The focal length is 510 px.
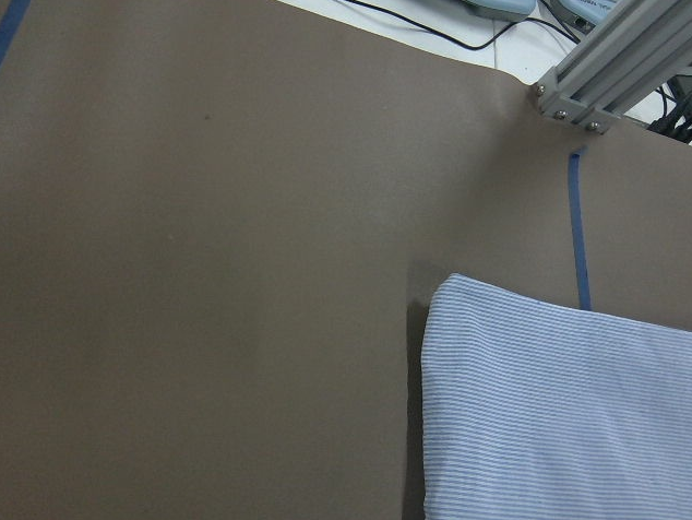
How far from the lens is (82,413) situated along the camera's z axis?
9.24 inches

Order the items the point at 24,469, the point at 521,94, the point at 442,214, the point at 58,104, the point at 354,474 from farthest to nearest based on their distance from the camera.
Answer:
the point at 521,94 > the point at 442,214 > the point at 58,104 > the point at 354,474 > the point at 24,469

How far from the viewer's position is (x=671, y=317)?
1.259 feet

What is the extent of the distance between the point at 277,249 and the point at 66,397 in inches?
5.10

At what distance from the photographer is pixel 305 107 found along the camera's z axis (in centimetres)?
34.0

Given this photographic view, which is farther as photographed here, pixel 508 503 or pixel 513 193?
pixel 513 193

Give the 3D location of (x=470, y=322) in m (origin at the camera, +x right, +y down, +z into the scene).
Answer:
(0.077, 0.039, 0.313)

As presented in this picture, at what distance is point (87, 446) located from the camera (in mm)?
231

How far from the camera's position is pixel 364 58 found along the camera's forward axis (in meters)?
0.37

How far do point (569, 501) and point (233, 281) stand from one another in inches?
9.13

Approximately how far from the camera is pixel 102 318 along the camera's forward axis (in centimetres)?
25.2

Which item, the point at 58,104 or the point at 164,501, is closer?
the point at 164,501

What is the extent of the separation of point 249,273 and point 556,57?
528 millimetres

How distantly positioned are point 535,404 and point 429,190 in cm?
15.4

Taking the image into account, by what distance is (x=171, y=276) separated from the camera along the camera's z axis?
271mm

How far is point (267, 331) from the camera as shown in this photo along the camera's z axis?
0.28 meters

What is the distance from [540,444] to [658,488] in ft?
0.28

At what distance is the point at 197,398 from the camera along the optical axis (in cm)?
25.3

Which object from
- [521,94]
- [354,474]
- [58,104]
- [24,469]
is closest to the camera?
[24,469]

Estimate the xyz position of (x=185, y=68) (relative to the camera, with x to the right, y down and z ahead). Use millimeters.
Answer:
(-102, -121, 321)

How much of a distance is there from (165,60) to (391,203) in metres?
0.17

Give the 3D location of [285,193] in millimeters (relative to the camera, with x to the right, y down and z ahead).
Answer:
(-37, -41, 312)

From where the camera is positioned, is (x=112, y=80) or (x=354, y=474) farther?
(x=112, y=80)
